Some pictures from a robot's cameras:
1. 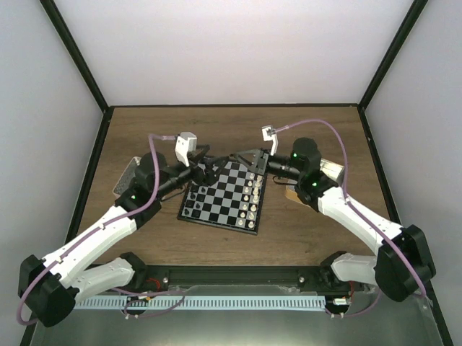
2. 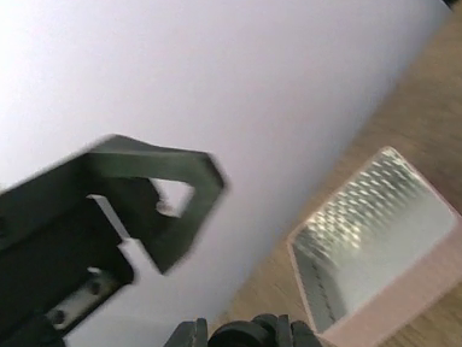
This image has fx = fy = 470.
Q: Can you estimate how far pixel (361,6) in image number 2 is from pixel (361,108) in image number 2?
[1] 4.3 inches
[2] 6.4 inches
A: 2
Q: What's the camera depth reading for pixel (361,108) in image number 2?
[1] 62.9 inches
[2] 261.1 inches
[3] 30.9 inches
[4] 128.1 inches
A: 3
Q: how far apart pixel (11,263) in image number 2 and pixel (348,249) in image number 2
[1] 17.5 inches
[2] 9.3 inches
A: 1
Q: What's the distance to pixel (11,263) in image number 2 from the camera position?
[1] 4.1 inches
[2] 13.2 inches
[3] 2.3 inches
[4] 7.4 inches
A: 4
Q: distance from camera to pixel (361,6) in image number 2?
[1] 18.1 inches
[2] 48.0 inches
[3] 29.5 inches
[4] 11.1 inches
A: 3
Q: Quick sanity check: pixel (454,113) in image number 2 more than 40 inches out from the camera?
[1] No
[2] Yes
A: 1
